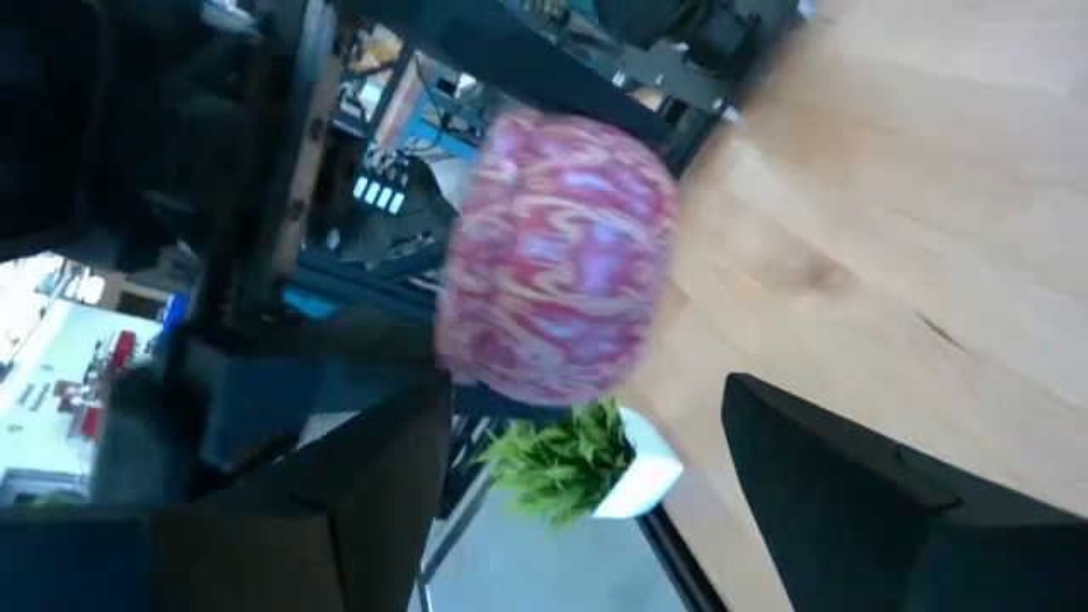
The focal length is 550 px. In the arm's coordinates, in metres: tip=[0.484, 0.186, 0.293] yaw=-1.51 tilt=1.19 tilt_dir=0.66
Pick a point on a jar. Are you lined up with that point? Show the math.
Jar: at (553, 255)
Going straight down, the gripper lands at: (1081, 525)
Error right in the picture ≈ 0.007 m (as if seen from straight overhead; perspective puts the point's pixel left of the landing spot)
Error up in the picture ≈ 0.024 m
Picture right, in the arm's axes = (cos(yaw), sin(yaw)) = (cos(-1.51), sin(-1.51)) = (0.061, -0.998)
Picture up, in the arm's axes = (-sin(yaw), cos(yaw)) = (0.998, 0.061)
Move = error right × picture right + error up × picture up = 0.007 × (0.061, -0.998) + 0.024 × (0.998, 0.061) = (0.024, -0.006) m
Goal = tip + move = (0.484, 0.186) + (0.024, -0.006) = (0.508, 0.180) m
Length of the move = √(0.024² + (-0.006)²) = 0.025 m
Lined up (within 0.02 m)? 0.025 ≥ 0.02, so no
